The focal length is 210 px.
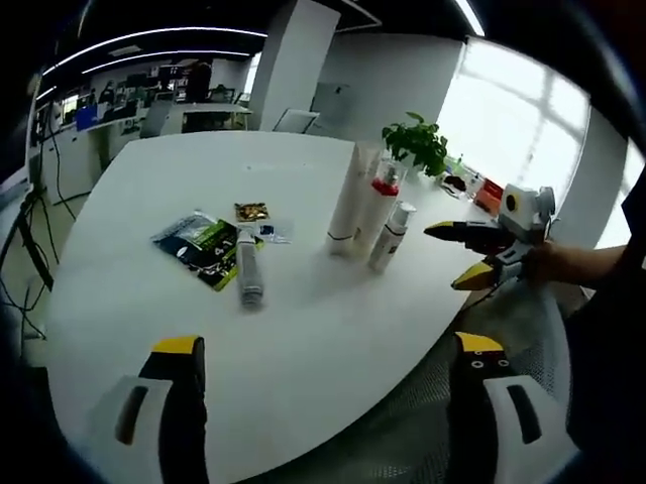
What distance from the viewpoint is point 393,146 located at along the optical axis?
1.009 meters

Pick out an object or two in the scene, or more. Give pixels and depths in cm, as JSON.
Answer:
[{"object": "small gold sachet", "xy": [251, 212], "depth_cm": 39.1}, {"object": "potted plant", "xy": [415, 141], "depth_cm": 89.2}, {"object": "red collar", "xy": [385, 188], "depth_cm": 31.0}, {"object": "white table", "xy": [303, 332], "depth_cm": 23.2}, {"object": "small white bottle", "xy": [392, 238], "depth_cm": 30.6}, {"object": "tall white tube", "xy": [348, 202], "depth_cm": 30.3}]

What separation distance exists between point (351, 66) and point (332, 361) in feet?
12.803

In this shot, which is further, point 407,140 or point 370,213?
point 407,140

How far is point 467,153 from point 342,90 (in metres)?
2.256

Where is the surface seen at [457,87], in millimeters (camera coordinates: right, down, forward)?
(1572, -1867, 1710)

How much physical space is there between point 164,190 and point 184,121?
2036 millimetres

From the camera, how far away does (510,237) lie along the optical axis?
9.09 inches

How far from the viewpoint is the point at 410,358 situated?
232 millimetres

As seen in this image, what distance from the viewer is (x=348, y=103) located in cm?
290.8

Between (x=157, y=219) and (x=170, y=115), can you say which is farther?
(x=170, y=115)

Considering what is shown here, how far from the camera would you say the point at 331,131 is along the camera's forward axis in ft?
10.867

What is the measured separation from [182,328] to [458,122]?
283.7cm

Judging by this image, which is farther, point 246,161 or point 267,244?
point 246,161

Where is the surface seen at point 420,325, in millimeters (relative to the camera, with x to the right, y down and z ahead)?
(138, 126, 281)

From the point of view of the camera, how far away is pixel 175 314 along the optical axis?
0.192 meters

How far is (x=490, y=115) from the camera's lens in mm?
1561

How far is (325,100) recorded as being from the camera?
3.211m
